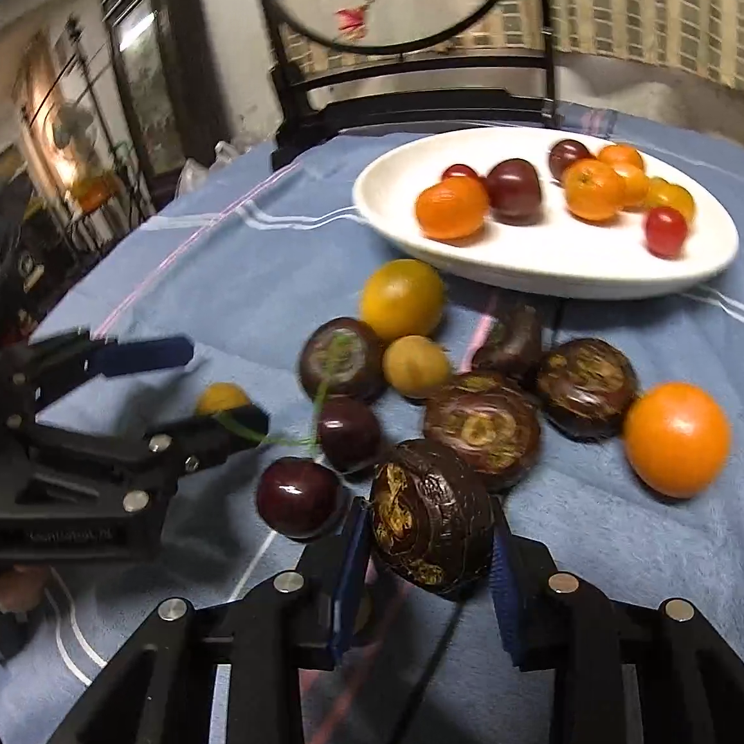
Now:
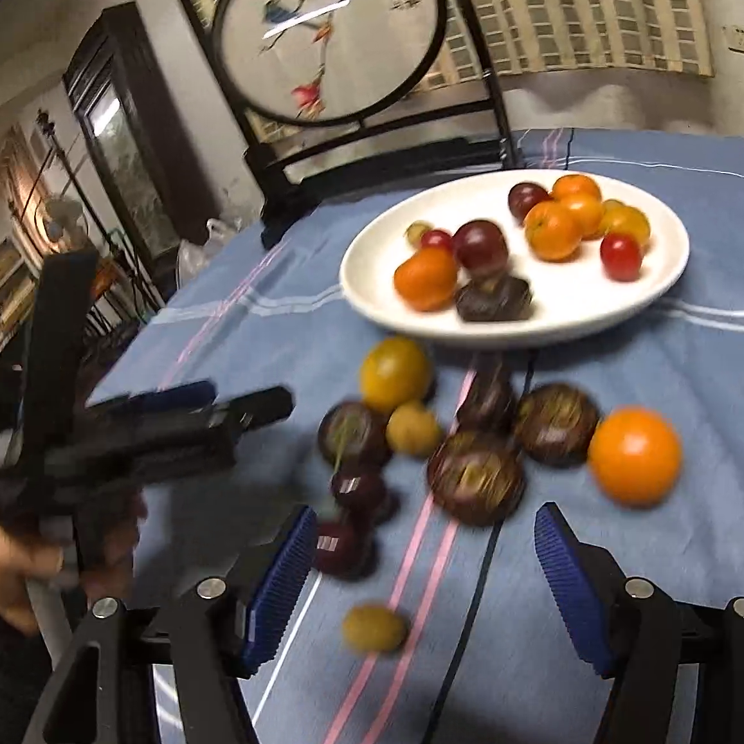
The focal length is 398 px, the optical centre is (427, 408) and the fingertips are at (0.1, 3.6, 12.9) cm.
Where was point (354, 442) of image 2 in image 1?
[343, 369]
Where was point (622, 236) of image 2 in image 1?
[672, 211]
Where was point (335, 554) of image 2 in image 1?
[302, 505]
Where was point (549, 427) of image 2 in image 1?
[583, 387]
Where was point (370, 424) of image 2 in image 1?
[364, 352]
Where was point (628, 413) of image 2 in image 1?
[678, 388]
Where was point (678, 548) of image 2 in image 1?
[706, 551]
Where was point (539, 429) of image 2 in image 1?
[571, 387]
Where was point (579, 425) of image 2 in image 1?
[621, 390]
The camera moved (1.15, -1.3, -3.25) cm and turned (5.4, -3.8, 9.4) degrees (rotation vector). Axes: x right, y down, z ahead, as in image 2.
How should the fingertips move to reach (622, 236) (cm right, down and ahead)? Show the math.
Match in image 1: (672, 211)
Lens distortion: too large to triangulate
Depth ≈ 21.4 cm
Right of the camera ≈ 12.4 cm
Down from the camera ≈ -10.9 cm
Offset = (right, down, depth) - fingertips = (12.4, -10.9, 21.4) - (0.1, 3.6, 12.9) = (12.3, -14.5, 8.5) cm
Between the fingers? no
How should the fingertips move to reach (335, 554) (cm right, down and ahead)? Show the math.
Match in image 1: (302, 505)
Lens distortion: too large to triangulate
Depth ≈ 15.0 cm
Right of the camera ≈ -3.7 cm
Down from the camera ≈ 5.9 cm
Offset = (right, down, depth) - fingertips = (-3.7, 5.9, 15.0) - (0.1, 3.6, 12.9) = (-3.8, 2.3, 2.1) cm
Between the fingers? no
